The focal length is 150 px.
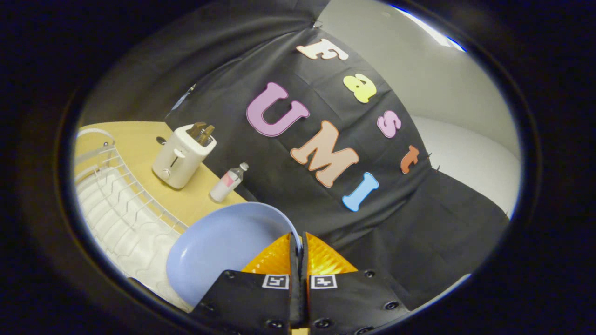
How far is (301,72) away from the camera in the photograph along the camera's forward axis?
28.19 inches

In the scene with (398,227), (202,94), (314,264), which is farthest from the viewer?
(398,227)

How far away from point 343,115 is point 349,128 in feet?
0.332

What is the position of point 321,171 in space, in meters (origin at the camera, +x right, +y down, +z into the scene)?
(0.126, -0.010, 0.867)

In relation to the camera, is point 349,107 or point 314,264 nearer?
point 314,264

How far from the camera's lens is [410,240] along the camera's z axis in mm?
760

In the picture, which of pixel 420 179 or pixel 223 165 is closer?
pixel 223 165

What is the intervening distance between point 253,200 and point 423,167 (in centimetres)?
143.1

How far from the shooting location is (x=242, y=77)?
65.8 centimetres

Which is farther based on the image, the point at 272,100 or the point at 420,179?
the point at 420,179

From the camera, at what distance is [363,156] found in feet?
2.957

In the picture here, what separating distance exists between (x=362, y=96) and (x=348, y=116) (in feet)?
0.753

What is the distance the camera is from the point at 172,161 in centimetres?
30.8

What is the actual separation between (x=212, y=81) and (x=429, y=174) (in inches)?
74.25

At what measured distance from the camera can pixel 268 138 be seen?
2.543 feet

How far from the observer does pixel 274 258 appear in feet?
0.292

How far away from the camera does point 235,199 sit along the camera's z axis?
2.106ft

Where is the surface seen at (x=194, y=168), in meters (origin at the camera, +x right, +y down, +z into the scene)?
(-0.296, -0.017, 0.357)

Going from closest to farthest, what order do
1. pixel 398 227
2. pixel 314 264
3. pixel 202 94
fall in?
pixel 314 264 → pixel 202 94 → pixel 398 227

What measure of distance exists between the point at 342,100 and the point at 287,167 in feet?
1.866

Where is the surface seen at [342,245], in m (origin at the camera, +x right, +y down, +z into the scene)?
(0.327, 0.640, 1.018)

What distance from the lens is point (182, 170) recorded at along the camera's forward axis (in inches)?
13.09

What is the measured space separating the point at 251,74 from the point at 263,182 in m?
0.731
